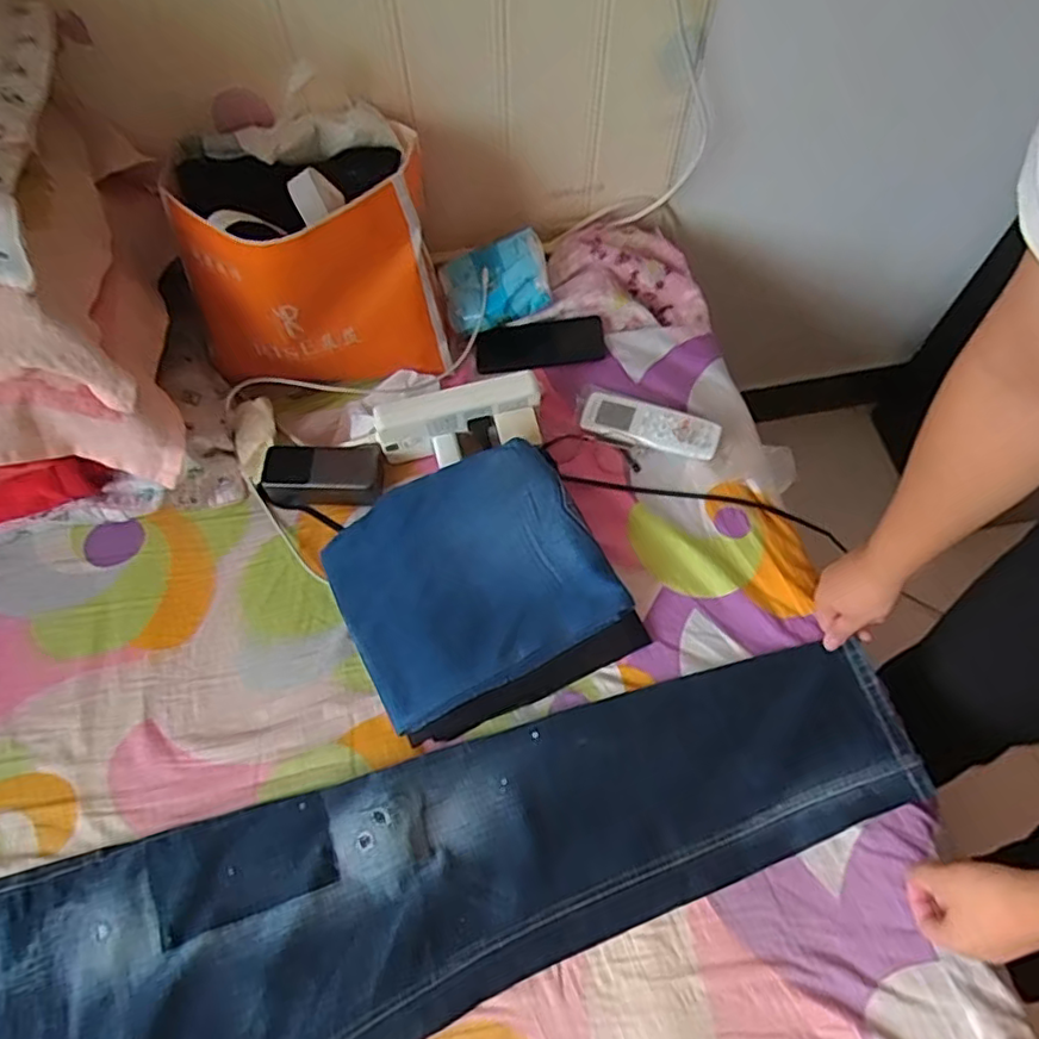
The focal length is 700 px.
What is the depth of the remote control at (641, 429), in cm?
81.6
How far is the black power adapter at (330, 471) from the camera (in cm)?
78.9
